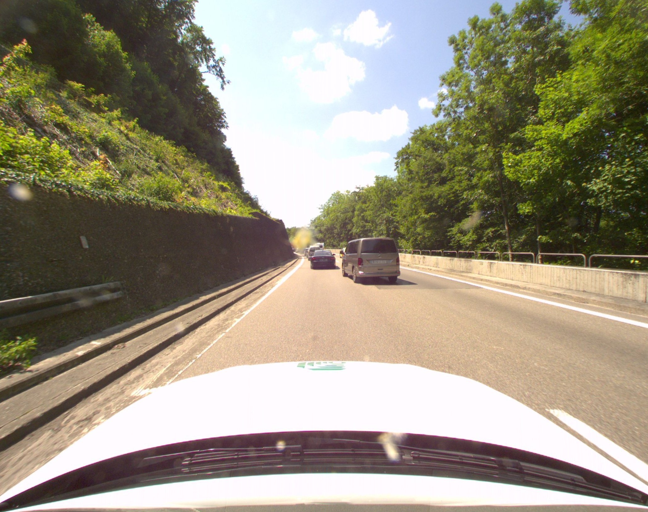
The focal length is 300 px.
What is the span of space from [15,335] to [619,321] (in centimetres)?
992

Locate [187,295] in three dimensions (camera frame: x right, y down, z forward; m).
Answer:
(-3.77, 1.07, 8.25)

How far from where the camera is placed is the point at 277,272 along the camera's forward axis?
59.8 feet

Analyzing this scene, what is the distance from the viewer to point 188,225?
986cm

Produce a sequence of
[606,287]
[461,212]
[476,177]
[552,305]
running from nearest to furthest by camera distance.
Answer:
[552,305] → [606,287] → [476,177] → [461,212]

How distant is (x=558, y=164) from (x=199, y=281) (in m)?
15.4

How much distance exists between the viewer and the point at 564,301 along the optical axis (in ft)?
27.6

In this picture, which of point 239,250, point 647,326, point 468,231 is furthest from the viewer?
point 468,231

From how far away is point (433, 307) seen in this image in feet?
24.8

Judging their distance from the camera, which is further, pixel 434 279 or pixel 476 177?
pixel 476 177

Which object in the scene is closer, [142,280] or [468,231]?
[142,280]

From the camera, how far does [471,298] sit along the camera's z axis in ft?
29.2

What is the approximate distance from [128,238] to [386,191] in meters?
47.2

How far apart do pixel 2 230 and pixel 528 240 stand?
83.8 feet

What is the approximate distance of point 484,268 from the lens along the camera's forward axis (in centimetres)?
1453

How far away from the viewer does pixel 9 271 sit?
384cm

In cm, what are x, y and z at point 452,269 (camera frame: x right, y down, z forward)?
(742, 76, 1775)

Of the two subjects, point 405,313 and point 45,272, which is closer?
point 45,272

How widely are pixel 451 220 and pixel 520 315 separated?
32866 millimetres

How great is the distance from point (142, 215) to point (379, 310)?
6.25m

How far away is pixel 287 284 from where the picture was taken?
1293 cm

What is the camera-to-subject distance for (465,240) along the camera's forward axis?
23.7 metres

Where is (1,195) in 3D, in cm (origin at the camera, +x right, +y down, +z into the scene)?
(-448, -83, 406)
